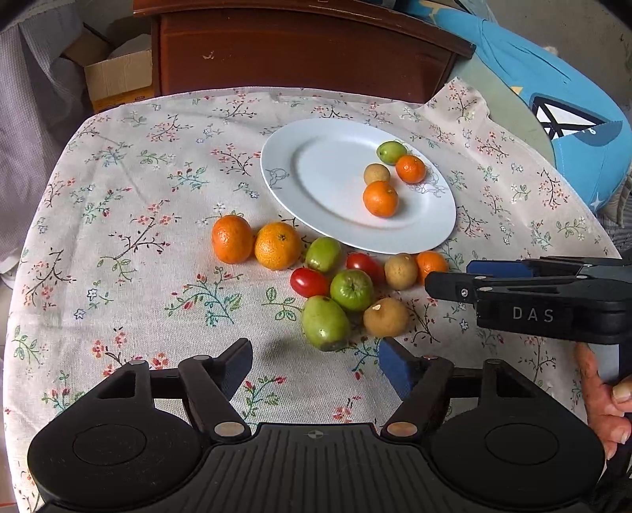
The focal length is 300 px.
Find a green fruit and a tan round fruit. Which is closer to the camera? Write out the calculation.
Green fruit: at (326, 324), depth ≈ 17.1 cm
Tan round fruit: at (400, 268), depth ≈ 21.0 cm
Comparison: 17.1 < 21.0
Closer to the camera: green fruit
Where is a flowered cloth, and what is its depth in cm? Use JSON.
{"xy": [121, 278], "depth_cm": 17.9}
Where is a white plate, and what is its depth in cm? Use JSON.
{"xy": [315, 163], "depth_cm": 28.6}
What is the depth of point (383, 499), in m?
0.04
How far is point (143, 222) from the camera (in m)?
0.21
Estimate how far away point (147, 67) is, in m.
0.34
